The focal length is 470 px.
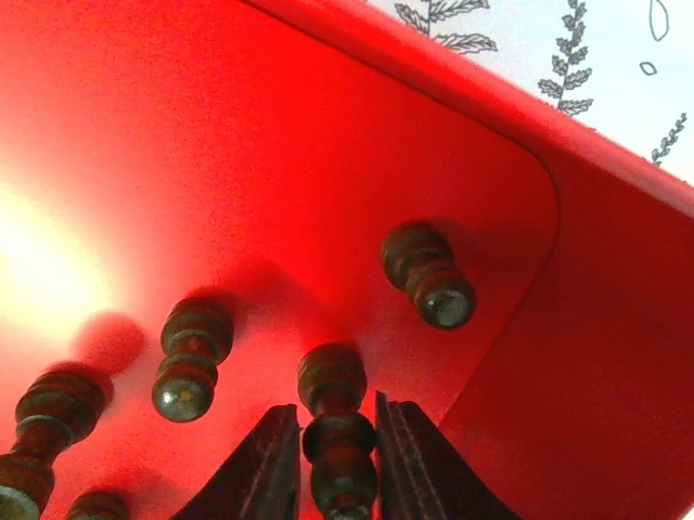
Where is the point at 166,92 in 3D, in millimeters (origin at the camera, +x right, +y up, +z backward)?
(-33, 31, -85)

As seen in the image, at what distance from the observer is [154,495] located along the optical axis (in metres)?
0.12

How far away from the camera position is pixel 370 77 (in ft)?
0.29

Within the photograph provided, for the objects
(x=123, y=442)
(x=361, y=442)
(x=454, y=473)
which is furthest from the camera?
(x=123, y=442)

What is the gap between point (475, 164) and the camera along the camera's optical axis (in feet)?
0.32

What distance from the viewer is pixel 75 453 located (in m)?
0.11

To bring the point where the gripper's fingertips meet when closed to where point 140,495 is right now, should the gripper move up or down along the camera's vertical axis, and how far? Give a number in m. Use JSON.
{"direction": "down", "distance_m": 0.028}

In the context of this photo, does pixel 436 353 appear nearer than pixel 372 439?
No

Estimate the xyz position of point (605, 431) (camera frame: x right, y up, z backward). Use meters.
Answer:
(0.043, -0.028, -0.077)

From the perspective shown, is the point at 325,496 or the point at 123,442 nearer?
the point at 325,496

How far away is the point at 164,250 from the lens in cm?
9.7

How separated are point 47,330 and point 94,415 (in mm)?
22

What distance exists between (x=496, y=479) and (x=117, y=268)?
0.09 meters

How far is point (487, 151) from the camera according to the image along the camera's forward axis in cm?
9.7

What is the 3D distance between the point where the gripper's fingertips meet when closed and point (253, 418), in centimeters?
3.2

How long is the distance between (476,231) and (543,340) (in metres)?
0.03

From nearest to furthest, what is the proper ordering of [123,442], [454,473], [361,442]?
[454,473] → [361,442] → [123,442]

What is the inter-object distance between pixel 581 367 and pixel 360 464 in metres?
0.04

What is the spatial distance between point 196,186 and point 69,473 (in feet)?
0.28

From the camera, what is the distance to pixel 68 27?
0.261ft

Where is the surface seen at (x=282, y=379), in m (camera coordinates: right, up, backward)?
(-0.016, -0.029, -0.113)

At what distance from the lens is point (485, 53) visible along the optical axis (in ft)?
0.31

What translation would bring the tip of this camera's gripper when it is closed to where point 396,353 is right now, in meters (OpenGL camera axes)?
(0.012, 0.012, -0.019)

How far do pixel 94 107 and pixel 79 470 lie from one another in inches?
3.56

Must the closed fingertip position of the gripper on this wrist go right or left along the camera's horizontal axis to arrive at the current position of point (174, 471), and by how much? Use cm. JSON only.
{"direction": "left", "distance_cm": 4.5}

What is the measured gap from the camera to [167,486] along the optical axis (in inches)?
4.79

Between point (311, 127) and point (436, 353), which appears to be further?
point (436, 353)
